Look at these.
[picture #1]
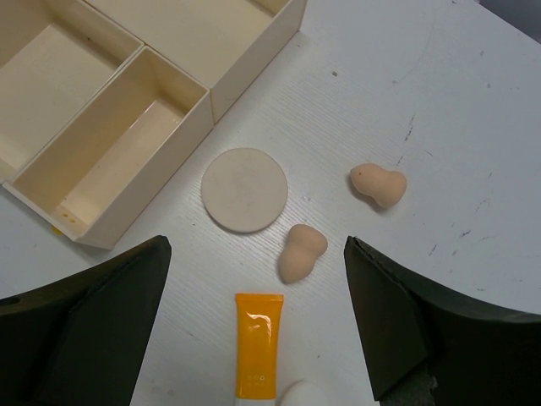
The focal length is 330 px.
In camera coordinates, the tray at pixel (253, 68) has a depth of fourteen inches.
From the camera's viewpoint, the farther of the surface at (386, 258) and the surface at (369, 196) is the surface at (369, 196).
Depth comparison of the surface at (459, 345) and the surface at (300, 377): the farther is the surface at (300, 377).
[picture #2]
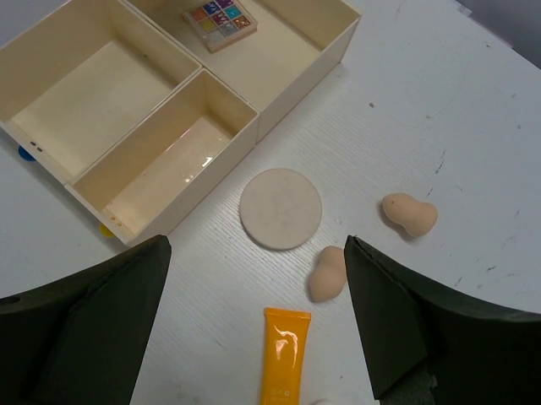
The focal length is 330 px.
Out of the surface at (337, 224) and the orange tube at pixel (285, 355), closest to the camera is the orange tube at pixel (285, 355).
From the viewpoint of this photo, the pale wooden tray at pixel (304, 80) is fourteen inches away.
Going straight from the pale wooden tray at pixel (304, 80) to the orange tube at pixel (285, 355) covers eleven inches.
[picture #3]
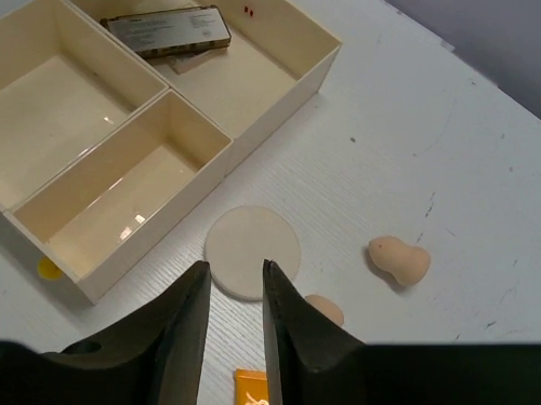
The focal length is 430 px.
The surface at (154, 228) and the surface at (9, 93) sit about eight inches from each other.
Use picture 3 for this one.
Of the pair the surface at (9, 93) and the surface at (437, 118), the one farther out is the surface at (437, 118).
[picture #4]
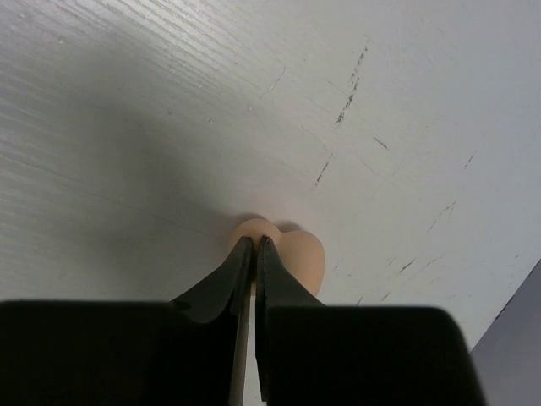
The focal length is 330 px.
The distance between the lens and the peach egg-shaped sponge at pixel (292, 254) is six inches.
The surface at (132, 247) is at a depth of six inches.
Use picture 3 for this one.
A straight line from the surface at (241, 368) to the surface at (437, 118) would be fifteen inches long.
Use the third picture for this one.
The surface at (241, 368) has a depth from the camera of fourteen inches.
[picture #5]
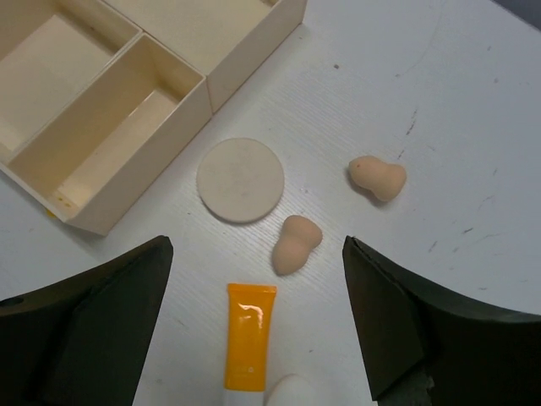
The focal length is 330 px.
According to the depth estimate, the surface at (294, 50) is fifteen inches from the camera.
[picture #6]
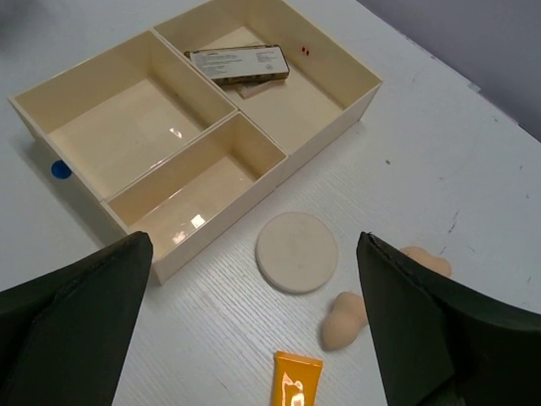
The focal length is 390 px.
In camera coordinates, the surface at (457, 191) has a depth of twenty inches.
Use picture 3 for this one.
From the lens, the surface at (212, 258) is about fifteen inches away.
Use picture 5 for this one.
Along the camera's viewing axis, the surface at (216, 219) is thirteen inches out.
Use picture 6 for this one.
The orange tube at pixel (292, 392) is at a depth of fourteen inches.
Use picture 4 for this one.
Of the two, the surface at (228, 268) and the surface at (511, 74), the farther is the surface at (511, 74).
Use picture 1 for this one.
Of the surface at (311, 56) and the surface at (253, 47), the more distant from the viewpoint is the surface at (311, 56).
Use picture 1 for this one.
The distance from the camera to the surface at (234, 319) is thirteen inches.
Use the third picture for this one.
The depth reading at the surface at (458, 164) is nineteen inches.
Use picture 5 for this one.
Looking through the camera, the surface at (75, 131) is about twelve inches away.
